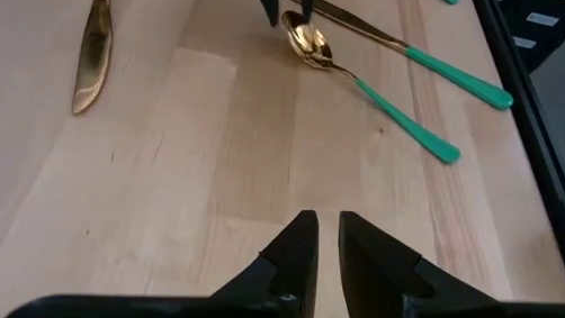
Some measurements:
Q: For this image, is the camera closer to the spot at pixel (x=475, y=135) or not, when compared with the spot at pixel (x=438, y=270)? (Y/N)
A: N
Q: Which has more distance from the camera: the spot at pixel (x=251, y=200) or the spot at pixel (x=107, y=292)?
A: the spot at pixel (x=251, y=200)
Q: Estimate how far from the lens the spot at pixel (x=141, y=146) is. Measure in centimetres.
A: ~22.0 centimetres
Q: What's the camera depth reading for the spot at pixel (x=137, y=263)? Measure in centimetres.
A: ~18.3 centimetres
